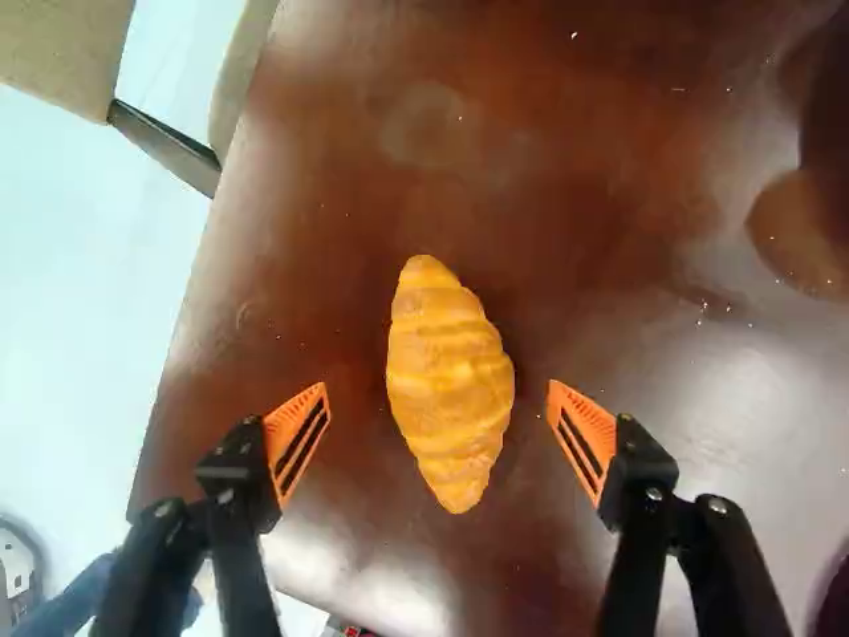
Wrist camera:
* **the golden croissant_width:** 6.5 centimetres
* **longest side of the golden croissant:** 11.4 centimetres
